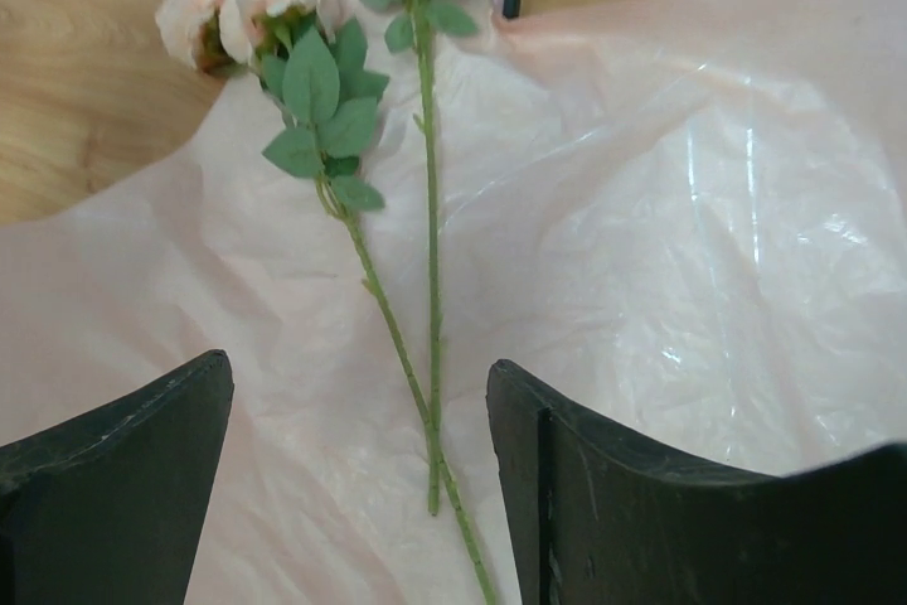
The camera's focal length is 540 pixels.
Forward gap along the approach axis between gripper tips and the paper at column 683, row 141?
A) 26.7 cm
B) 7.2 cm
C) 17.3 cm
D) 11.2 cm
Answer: C) 17.3 cm
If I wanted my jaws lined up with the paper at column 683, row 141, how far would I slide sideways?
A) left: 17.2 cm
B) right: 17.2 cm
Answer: B) right: 17.2 cm
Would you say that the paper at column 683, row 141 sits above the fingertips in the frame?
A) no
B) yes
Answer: B) yes
